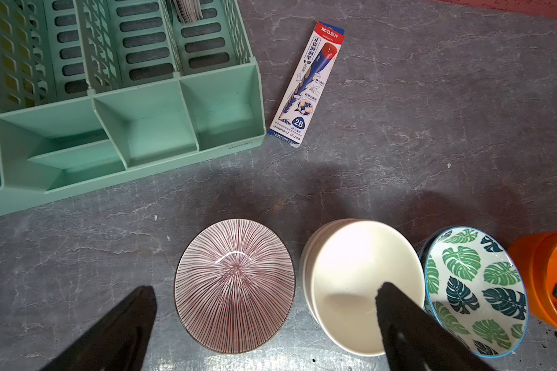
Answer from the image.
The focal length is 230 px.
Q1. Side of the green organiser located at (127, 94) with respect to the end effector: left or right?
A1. left

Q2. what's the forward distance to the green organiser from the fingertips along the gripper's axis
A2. about 0.17 m

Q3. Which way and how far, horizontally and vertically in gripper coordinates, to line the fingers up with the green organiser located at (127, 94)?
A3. 0.14 m to the left and 0.04 m up

